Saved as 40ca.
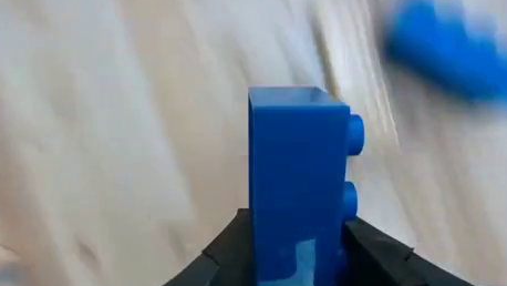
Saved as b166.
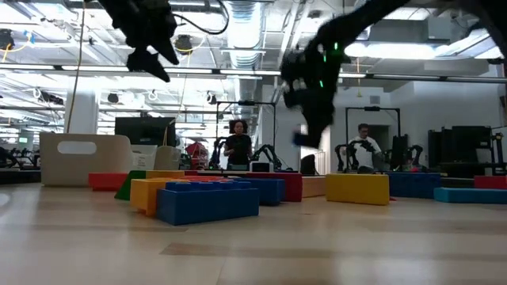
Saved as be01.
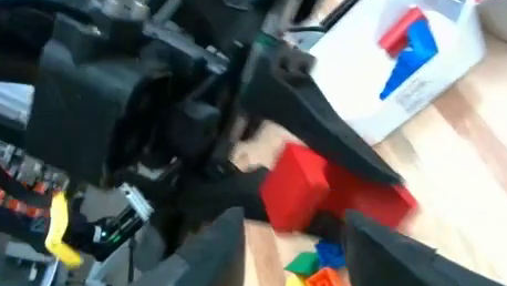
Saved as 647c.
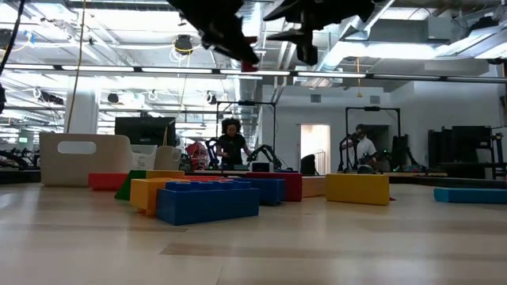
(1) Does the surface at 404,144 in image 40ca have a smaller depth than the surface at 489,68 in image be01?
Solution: yes
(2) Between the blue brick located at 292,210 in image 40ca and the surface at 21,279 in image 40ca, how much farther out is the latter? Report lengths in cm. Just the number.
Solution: 14.1
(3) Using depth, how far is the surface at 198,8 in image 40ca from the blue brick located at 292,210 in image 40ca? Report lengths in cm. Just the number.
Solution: 15.4
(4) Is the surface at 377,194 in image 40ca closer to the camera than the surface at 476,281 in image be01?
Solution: no
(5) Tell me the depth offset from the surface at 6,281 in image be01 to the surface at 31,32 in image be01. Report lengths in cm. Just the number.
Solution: -184.9
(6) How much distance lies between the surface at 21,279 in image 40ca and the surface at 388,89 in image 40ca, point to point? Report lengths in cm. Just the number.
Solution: 24.6
